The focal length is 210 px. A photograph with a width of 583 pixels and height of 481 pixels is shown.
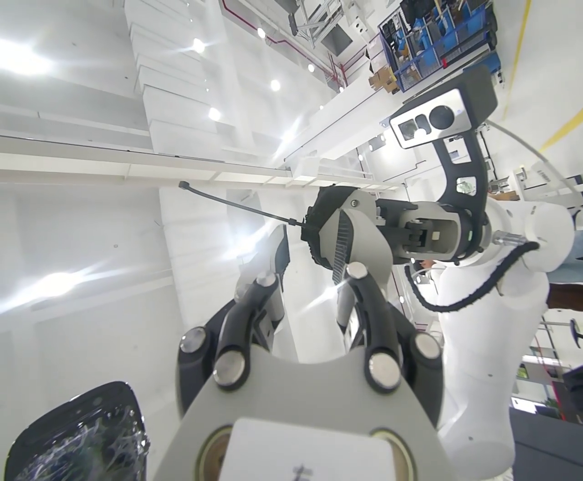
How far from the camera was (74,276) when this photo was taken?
354.8cm

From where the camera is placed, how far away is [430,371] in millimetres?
62

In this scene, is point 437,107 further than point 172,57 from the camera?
No

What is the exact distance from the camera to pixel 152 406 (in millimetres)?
3886

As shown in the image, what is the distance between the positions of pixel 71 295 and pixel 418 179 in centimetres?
877.7

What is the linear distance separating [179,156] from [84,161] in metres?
1.308

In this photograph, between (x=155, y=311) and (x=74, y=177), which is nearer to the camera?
(x=74, y=177)

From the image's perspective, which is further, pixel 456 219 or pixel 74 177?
pixel 74 177

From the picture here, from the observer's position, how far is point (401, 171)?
6.756m

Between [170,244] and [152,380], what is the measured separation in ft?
8.752

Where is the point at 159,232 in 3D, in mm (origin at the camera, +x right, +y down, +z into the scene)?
(-3100, 163, 4202)

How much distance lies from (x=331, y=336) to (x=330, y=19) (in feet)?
21.256

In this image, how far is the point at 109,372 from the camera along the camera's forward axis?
3643mm

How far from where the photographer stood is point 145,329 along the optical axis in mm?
4016

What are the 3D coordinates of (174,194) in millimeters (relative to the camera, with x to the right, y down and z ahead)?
(-2826, -648, 4255)

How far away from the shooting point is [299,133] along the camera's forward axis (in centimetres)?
605.5

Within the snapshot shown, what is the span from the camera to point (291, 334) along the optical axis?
457.5cm
